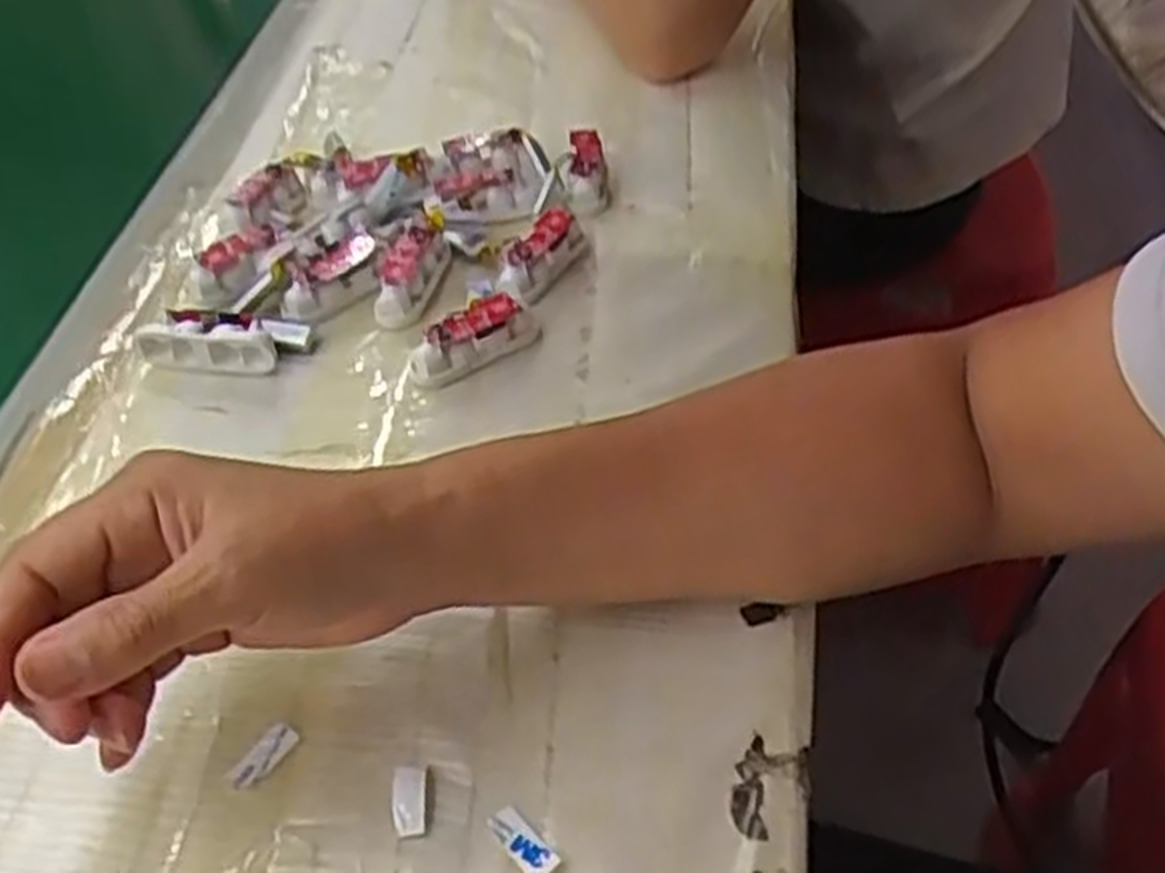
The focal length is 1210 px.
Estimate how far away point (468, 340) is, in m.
0.518
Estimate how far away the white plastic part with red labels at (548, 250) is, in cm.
56.9
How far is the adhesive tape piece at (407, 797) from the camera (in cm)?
37.6
